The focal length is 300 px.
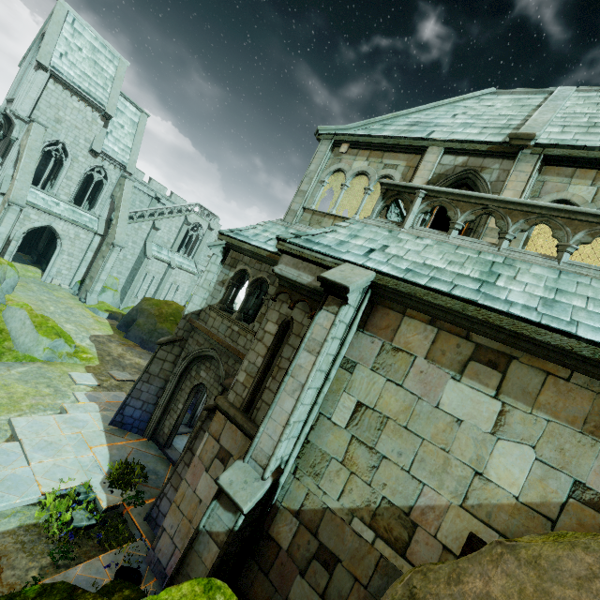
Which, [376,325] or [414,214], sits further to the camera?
[414,214]

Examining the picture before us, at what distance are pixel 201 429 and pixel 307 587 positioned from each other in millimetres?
4257

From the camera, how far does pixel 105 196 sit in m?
28.3

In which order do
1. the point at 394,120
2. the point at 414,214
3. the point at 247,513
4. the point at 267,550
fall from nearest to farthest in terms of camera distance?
the point at 247,513
the point at 267,550
the point at 414,214
the point at 394,120

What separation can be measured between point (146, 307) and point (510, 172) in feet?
79.0

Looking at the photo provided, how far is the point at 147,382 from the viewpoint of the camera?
1154cm

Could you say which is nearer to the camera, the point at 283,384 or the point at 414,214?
the point at 283,384

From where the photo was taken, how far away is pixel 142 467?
9.88m

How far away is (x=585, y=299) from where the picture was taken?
482 centimetres

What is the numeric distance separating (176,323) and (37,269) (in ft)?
57.0

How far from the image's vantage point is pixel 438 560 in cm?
464

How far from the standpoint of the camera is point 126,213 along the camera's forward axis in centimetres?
2720

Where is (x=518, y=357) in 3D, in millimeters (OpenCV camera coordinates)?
(3495, 920, 4789)

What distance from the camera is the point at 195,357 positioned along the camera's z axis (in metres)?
11.4

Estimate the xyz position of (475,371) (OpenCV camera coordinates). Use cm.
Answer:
(294, 120, 502)

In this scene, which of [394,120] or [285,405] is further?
[394,120]

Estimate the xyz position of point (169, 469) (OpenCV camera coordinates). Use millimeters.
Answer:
(-4618, 5976, 10594)

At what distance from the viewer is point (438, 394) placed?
205 inches

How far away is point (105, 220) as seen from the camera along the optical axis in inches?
1128

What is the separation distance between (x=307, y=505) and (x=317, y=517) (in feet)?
0.87

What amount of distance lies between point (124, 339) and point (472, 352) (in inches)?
902

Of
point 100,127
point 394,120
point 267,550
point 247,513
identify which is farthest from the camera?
point 100,127

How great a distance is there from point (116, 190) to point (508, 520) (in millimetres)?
34050
